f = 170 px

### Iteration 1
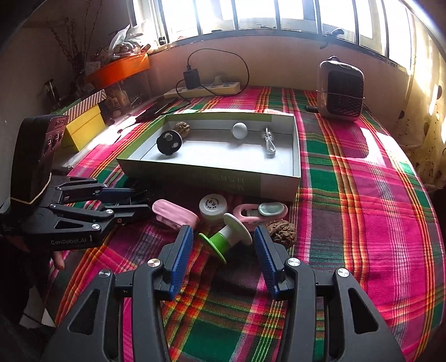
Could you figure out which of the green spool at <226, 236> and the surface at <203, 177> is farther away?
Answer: The more distant is the surface at <203, 177>.
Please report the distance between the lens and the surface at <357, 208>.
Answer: I'd estimate 150 mm.
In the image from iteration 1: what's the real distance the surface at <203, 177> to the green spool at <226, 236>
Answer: Just about 77 mm.
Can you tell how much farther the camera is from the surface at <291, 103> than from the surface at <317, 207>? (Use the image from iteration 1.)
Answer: 216 mm.

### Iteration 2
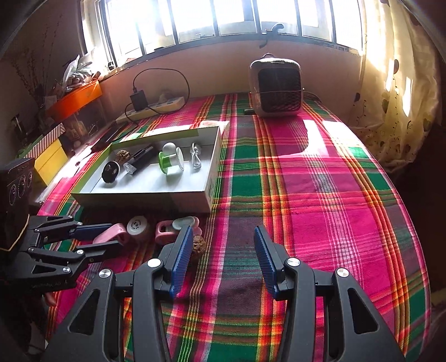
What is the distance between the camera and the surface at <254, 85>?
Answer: Maybe 306 mm.
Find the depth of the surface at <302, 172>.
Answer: That's 217 mm.

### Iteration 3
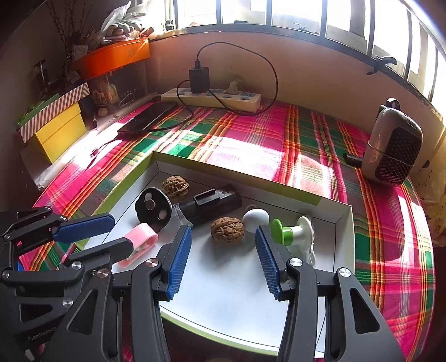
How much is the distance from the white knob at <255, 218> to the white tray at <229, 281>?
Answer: Somewhere around 62 mm.
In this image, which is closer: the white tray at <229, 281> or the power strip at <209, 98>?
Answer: The nearer one is the white tray.
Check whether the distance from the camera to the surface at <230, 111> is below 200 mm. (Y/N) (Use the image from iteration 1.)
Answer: N

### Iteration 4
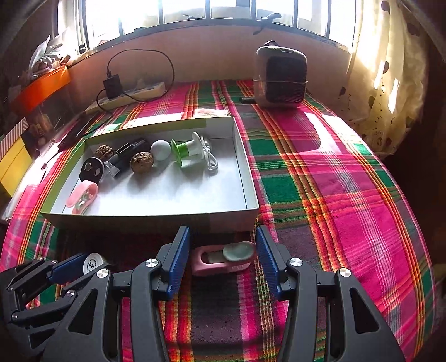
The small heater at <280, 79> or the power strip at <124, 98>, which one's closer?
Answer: The small heater, I think.
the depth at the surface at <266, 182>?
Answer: Around 186 mm.
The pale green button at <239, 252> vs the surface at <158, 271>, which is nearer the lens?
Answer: That would be the surface at <158, 271>.
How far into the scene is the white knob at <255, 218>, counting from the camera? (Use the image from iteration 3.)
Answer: That's 152 mm.
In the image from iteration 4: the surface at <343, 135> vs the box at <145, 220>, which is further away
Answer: The surface at <343, 135> is further.
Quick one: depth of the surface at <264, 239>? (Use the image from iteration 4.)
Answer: It's about 100 mm away.
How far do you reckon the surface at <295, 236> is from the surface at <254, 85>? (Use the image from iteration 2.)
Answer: My estimate is 301 mm.
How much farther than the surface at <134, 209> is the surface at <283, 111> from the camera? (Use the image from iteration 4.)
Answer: About 149 mm further away.
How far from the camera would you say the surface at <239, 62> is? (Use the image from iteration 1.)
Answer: Its depth is about 477 mm.
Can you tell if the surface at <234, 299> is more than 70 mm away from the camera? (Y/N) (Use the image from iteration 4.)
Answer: Y
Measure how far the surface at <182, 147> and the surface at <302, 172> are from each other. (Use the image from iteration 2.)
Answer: About 206 mm apart.
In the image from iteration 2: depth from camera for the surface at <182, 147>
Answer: Maybe 299 mm.
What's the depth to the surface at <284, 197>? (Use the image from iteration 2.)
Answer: Looks like 192 mm.
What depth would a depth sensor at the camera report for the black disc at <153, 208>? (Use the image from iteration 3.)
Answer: Estimated at 163 mm.
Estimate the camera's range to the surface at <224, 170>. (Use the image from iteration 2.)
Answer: Its depth is about 243 mm.
